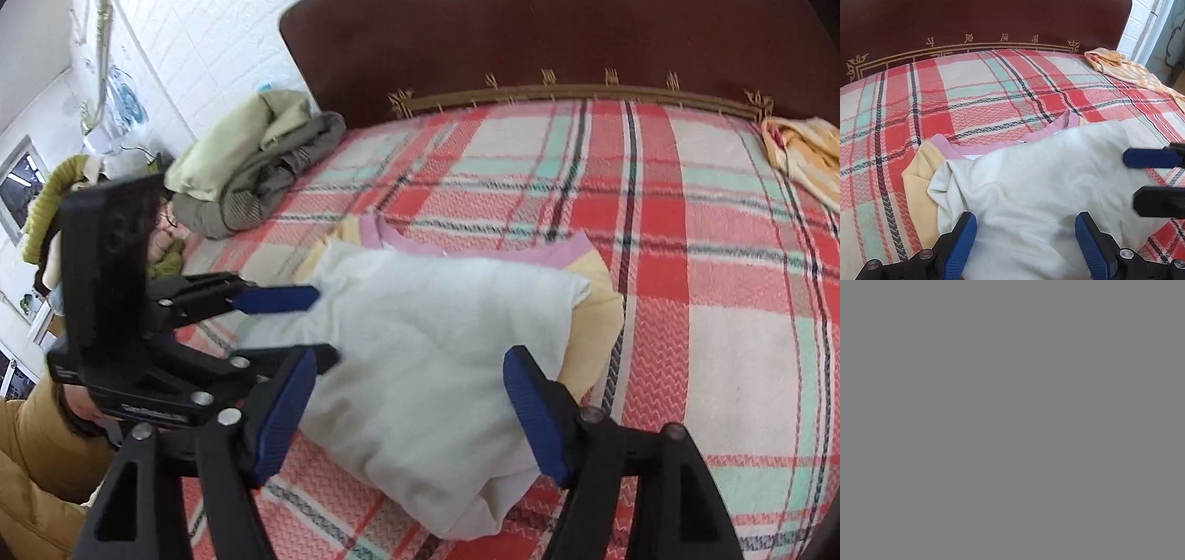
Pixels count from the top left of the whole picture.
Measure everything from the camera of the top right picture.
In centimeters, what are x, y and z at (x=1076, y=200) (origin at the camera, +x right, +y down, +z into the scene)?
(4.4, 4.2, 12.6)

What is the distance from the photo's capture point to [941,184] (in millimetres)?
126

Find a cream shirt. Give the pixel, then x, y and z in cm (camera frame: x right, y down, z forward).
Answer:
(1025, 196), at (0.9, 3.7, 12.5)

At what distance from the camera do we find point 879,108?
202mm

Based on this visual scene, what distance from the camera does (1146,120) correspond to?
293 millimetres

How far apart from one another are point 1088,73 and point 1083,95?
0.323ft

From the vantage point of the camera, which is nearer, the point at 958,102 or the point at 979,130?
the point at 979,130

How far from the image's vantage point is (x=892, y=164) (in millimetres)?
153

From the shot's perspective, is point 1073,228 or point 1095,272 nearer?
point 1095,272

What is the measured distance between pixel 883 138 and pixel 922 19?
9.14 inches

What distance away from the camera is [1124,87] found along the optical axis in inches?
14.29

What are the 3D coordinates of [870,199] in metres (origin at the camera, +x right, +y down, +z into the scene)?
(-0.119, 0.044, 0.126)

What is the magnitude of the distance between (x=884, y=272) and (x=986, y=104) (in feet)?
0.676

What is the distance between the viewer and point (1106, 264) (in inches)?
2.36

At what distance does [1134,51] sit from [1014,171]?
81.0cm

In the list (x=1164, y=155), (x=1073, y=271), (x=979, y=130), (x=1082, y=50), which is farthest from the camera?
(x=1082, y=50)

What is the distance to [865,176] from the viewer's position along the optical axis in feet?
0.457

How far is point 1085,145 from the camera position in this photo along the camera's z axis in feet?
0.527
